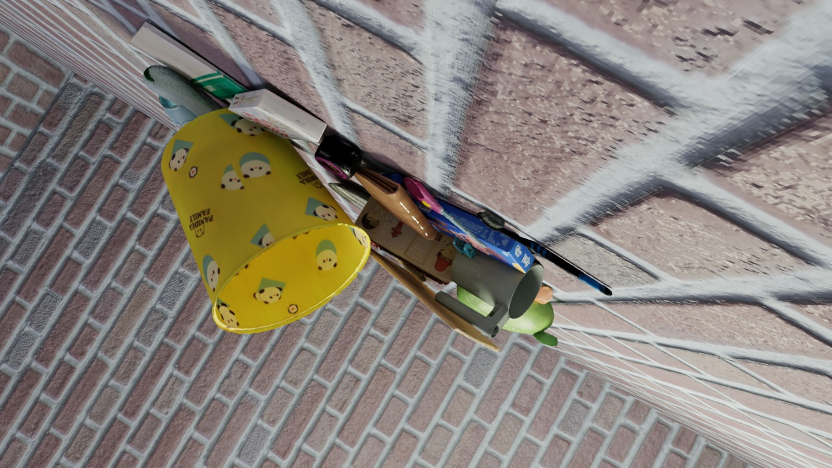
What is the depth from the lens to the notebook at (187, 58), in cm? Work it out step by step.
Edge pixels: (137, 29), (237, 94)
Actual span parallel to the image plane ~ 16.4 cm
Apparent span = sqrt((237 - 137)**2 + (94 - 29)**2) = 119 px
Focal length ~ 600 px
Depth = focal length * actual span / apparent span = 600 * 16.4 / 119 = 82.7 cm
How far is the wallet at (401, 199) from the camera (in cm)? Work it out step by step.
Edge pixels: (359, 168), (436, 235)
Actual span parallel to the image plane ~ 13.4 cm
Apparent span = sqrt((436 - 359)**2 + (235 - 168)**2) = 102 px
Depth = focal length * actual span / apparent span = 600 * 13.4 / 102 = 78.8 cm
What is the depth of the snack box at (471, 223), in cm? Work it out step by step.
Edge pixels: (416, 203), (534, 261)
Actual span parallel to the image plane ~ 17.0 cm
Apparent span = sqrt((534 - 416)**2 + (261 - 203)**2) = 131 px
Depth = focal length * actual span / apparent span = 600 * 17.0 / 131 = 77.9 cm
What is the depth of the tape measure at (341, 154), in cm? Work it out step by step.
Edge pixels: (320, 143), (358, 169)
Actual span parallel to the image plane ~ 5.8 cm
Apparent span = sqrt((358 - 320)**2 + (169 - 143)**2) = 46 px
Depth = focal length * actual span / apparent span = 600 * 5.8 / 46 = 75.7 cm
